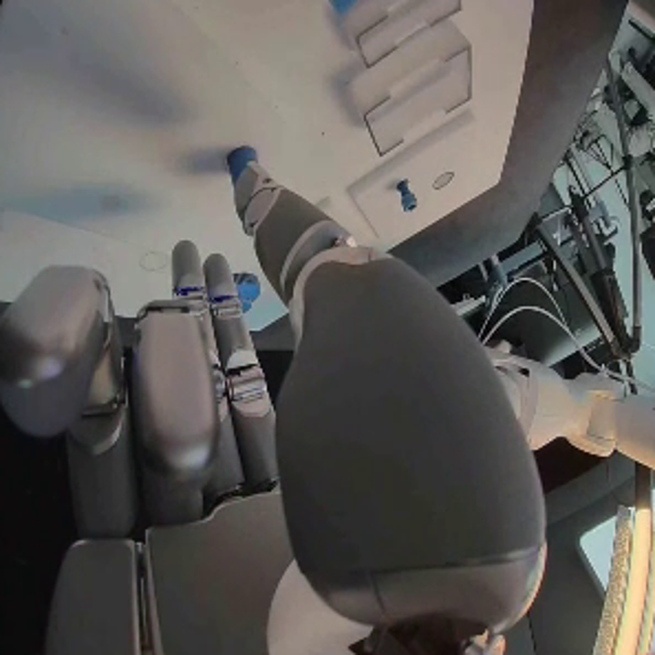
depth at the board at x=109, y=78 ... 8.3cm.
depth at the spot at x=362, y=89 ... 14.1cm.
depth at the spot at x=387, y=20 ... 10.7cm.
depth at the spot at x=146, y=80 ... 9.4cm.
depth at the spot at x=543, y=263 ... 135.0cm.
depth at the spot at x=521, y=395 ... 35.7cm.
